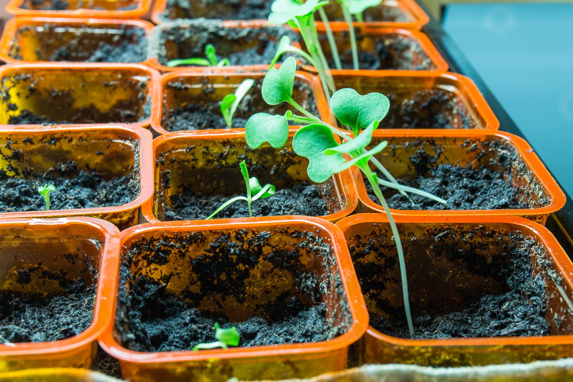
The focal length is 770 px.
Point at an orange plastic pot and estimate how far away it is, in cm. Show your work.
Position in the image: (250, 297)
Edge pixels: (117, 304), (358, 290)
Apparent size = sqrt((358 - 117)**2 + (304 - 290)**2) = 241 px
Physical size ~ 6.6 cm
Distance = focal length * physical size / apparent size = 770 * 6.6 / 241 = 21.1 cm
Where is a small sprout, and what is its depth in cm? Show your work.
Position in the image: (250, 191)
Edge pixels: (207, 218), (269, 183)
Apparent size = sqrt((269 - 207)**2 + (218 - 183)**2) = 71 px
Physical size ~ 2.2 cm
Distance = focal length * physical size / apparent size = 770 * 2.2 / 71 = 23.9 cm
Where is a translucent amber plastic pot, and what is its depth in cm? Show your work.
Position in the image: (225, 176)
Edge pixels: (155, 164), (353, 183)
Apparent size = sqrt((353 - 155)**2 + (183 - 164)**2) = 199 px
Physical size ~ 6.6 cm
Distance = focal length * physical size / apparent size = 770 * 6.6 / 199 = 25.5 cm
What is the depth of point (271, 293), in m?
0.222
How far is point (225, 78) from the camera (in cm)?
29.5
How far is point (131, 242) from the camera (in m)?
0.208
